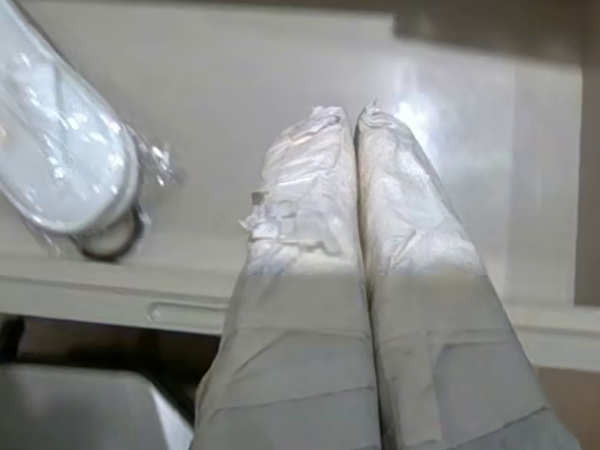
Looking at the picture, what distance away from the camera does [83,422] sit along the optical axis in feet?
2.49

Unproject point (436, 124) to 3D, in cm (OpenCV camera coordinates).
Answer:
(11.8, -8.6, 61.9)

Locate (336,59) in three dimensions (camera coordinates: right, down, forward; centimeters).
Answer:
(3.4, -14.4, 63.0)

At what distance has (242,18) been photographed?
63.8 cm

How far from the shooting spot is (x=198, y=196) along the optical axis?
630 mm

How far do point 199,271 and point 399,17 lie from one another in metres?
0.28

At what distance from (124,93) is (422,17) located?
0.886 ft

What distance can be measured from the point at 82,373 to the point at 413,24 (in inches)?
19.02

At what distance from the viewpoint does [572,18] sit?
0.62 metres

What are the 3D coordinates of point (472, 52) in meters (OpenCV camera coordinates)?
(0.150, -0.148, 0.621)

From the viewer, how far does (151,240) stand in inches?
24.77

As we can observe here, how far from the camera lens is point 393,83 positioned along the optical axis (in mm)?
625

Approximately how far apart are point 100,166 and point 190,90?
109 mm

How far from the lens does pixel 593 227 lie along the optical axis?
0.57 m

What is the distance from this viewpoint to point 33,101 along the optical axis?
0.59 metres

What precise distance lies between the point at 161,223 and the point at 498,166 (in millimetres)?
289

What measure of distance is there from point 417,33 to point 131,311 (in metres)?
0.36

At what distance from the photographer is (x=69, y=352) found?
102.2 centimetres
